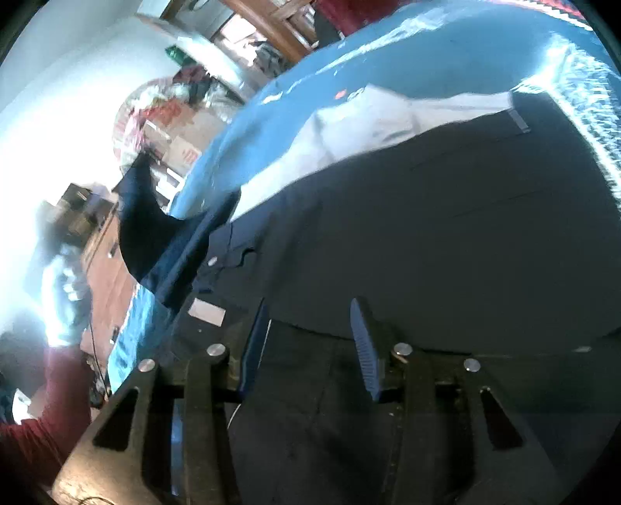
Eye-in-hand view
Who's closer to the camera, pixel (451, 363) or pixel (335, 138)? pixel (451, 363)
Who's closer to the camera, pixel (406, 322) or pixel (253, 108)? pixel (406, 322)
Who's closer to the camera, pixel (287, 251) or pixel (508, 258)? pixel (508, 258)
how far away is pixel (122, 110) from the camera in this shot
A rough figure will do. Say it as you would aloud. one thousand two hundred sixty millimetres
